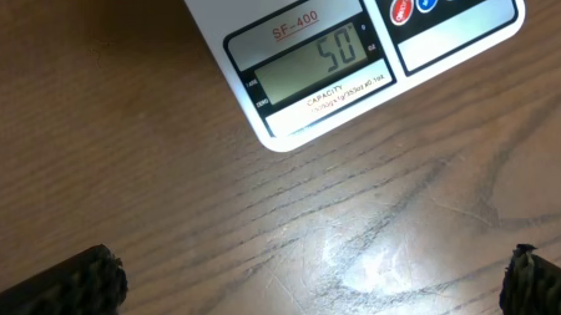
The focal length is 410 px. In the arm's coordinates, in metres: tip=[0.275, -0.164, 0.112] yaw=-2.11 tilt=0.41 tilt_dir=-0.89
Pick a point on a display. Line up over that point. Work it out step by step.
Display: pixel (313, 64)
Spot straight below the gripper: (283, 181)
Gap right in the picture ≈ 0.013 m
Gap up in the picture ≈ 0.060 m
Picture right, in the arm's axes = (cos(yaw), sin(yaw)) = (cos(-2.11), sin(-2.11)) = (-0.513, -0.858)
Picture up, in the arm's axes = (-sin(yaw), cos(yaw)) = (0.858, -0.513)
Move = gap right · picture right + gap up · picture up = 0.013 · (-0.513, -0.858) + 0.060 · (0.858, -0.513) = (0.045, -0.042) m
New position = tip + move = (0.275, -0.164) + (0.045, -0.042) = (0.320, -0.206) m
Distance to move = √(0.045² + (-0.042)²) = 0.062 m
Lined up before moving (within 0.02 m)? 0.062 ≥ 0.02, so no
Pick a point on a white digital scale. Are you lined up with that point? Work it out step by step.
White digital scale: pixel (347, 0)
Spot straight below the gripper: (283, 181)
Gap right in the picture ≈ 0.028 m
Gap up in the picture ≈ 0.089 m
Picture right, in the arm's axes = (cos(yaw), sin(yaw)) = (cos(-2.11), sin(-2.11)) = (-0.513, -0.858)
Picture up, in the arm's axes = (-sin(yaw), cos(yaw)) = (0.858, -0.513)
Move = gap right · picture right + gap up · picture up = 0.028 · (-0.513, -0.858) + 0.089 · (0.858, -0.513) = (0.062, -0.070) m
New position = tip + move = (0.275, -0.164) + (0.062, -0.070) = (0.337, -0.234) m
Distance to move = √(0.062² + (-0.070)²) = 0.094 m
Lined up (within 0.02 m)? 0.094 ≥ 0.02, so no
